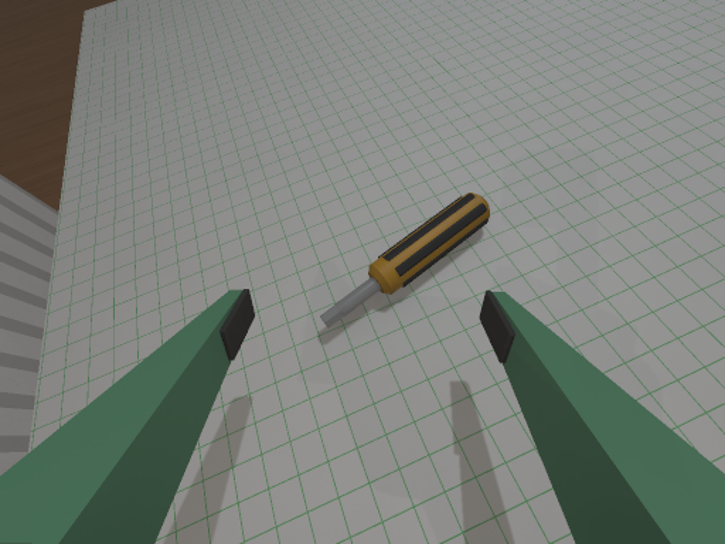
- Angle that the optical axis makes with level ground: 61 degrees
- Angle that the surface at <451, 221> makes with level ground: 8 degrees
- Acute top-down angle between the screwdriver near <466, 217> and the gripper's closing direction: 38 degrees
